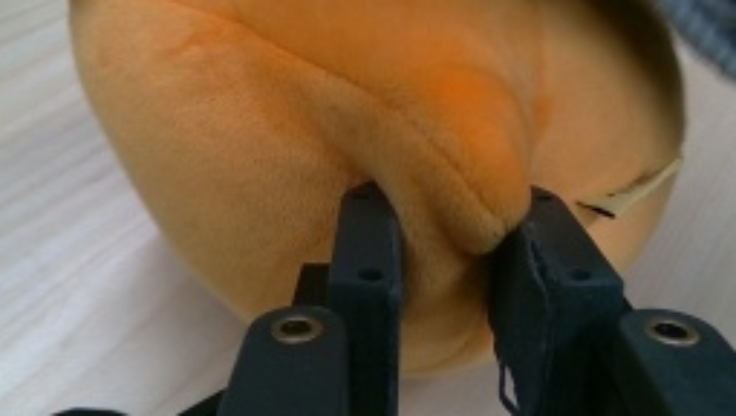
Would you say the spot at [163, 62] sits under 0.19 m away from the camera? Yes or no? Yes.
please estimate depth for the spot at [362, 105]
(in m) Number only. 0.092
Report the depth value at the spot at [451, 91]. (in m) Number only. 0.089
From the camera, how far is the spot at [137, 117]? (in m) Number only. 0.109
